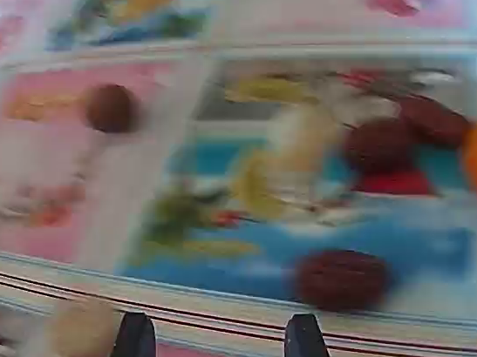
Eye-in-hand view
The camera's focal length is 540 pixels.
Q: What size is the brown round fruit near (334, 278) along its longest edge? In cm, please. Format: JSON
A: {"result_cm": 2.9}
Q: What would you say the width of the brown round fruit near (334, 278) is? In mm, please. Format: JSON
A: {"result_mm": 19}
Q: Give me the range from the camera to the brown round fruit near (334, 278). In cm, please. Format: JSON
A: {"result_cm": 15.5}
